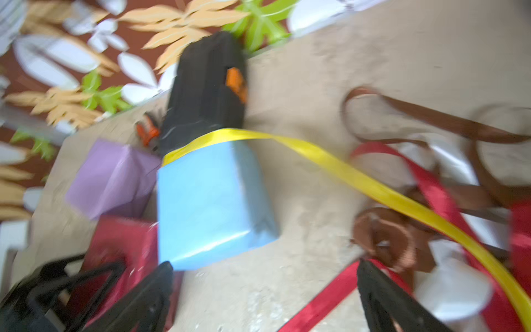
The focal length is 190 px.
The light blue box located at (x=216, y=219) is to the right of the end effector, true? No.
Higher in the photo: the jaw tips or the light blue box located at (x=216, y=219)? The light blue box located at (x=216, y=219).
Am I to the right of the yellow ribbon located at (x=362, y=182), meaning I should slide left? No.
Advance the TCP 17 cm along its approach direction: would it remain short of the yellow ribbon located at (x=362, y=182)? No.
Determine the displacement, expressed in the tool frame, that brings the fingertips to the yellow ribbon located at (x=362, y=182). Right: 0.116 m, down: 0.030 m, forward: 0.130 m.
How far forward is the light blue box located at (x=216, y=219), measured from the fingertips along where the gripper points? 0.101 m.
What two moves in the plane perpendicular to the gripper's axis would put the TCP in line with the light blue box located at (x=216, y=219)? Left: 0.056 m, down: 0.059 m.
